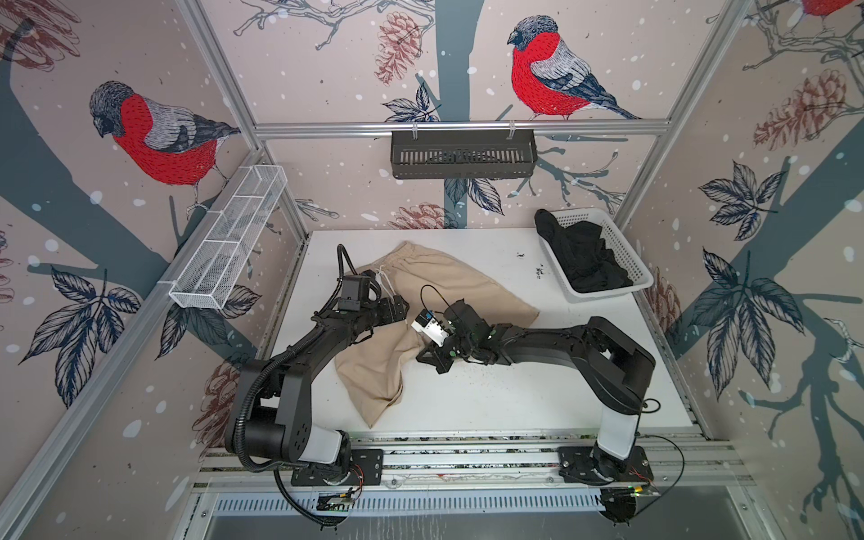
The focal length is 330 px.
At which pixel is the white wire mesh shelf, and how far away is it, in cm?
(234, 219), 82.7 cm
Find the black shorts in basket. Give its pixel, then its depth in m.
(580, 248), 1.100 m
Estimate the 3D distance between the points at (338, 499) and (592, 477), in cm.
56.3
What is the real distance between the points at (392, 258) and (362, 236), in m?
0.188
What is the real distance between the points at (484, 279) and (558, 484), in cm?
57.2
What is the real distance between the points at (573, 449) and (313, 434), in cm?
58.0
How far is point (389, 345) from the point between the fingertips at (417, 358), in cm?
11.1
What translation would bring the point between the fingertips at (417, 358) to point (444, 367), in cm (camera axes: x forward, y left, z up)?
-8.6, -7.0, 0.5
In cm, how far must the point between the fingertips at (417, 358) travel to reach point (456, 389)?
13.2
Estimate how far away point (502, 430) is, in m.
0.810
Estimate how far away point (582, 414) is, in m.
0.819
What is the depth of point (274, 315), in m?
1.065
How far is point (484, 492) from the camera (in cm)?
71.8
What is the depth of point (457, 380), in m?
0.879
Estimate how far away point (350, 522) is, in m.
0.685
